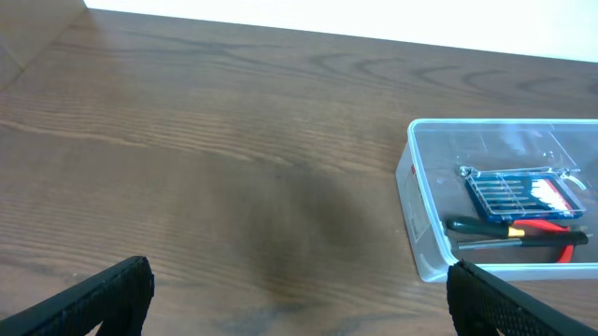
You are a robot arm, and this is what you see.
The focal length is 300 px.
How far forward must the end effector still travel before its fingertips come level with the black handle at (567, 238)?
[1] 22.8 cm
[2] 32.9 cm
[1] 22.8 cm
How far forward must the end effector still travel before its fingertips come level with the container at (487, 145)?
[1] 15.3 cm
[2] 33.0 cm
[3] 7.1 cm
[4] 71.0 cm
[2] 33.0 cm
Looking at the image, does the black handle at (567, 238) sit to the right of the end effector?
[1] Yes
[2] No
[1] Yes
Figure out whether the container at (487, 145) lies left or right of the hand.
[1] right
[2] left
[1] right
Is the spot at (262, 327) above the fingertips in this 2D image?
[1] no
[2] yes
[1] no
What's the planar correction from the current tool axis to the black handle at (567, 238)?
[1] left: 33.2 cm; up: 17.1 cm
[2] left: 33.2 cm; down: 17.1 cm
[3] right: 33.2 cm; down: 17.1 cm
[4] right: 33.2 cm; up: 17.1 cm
[3] right: 33.2 cm; down: 17.1 cm
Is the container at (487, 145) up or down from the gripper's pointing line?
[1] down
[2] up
[1] down
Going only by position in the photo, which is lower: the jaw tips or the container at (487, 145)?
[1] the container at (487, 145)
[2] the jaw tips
[2] the jaw tips
